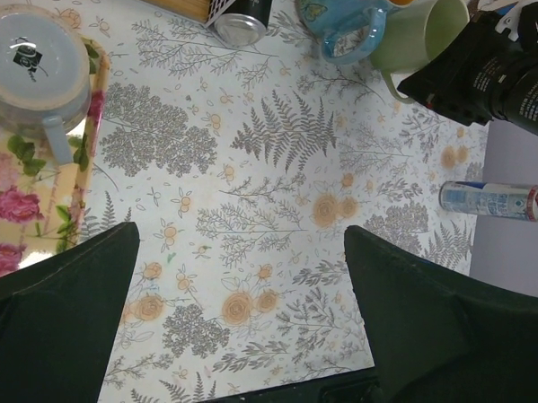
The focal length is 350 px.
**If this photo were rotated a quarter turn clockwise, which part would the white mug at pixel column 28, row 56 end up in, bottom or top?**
top

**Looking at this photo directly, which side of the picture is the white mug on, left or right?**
left

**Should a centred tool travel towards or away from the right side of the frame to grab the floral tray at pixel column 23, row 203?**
away from

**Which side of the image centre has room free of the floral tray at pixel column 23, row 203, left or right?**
right

